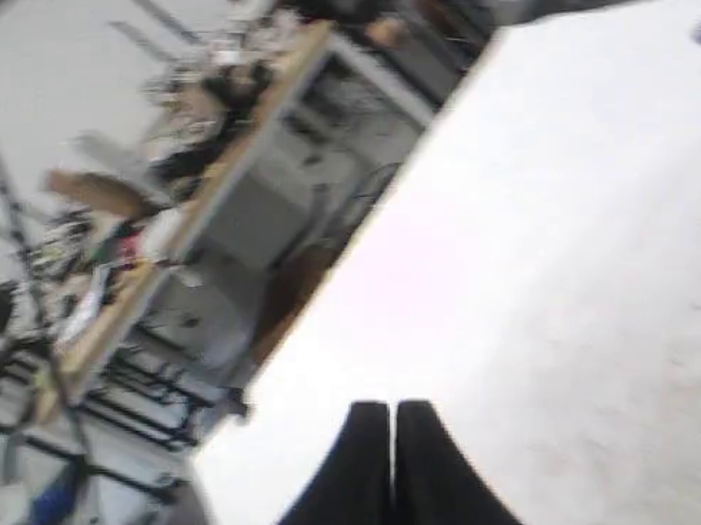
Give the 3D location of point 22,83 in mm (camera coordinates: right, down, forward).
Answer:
(-1874, -1026, 4135)

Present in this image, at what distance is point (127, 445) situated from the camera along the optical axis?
79.10 inches

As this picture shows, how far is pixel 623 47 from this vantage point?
1.878ft

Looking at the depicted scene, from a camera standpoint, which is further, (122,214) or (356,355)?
(122,214)

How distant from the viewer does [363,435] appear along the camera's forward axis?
4.02 inches

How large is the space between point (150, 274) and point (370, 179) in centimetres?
137.0

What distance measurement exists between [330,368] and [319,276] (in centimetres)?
156.1

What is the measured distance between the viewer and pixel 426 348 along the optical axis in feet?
1.83

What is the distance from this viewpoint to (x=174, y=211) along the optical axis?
190.6cm

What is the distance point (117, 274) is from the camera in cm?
204.4

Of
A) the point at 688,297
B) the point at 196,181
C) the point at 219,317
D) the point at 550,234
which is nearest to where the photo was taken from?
the point at 688,297

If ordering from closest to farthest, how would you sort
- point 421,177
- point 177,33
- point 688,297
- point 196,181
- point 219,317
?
point 688,297
point 421,177
point 196,181
point 219,317
point 177,33

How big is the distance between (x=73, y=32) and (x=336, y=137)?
193.5 centimetres

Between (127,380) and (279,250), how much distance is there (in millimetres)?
879

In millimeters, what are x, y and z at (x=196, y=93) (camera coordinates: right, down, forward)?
(-437, -482, 2021)

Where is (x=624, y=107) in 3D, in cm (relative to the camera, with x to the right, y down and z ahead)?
(20.8, -11.8, 52.3)

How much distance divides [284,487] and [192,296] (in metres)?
3.34

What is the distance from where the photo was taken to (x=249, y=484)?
0.69 m

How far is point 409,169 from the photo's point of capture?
31.17 inches

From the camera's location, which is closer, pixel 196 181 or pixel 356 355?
pixel 356 355

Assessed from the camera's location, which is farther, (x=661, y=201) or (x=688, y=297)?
(x=661, y=201)

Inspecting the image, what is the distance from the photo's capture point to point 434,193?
70.3cm

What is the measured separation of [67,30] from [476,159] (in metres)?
4.05
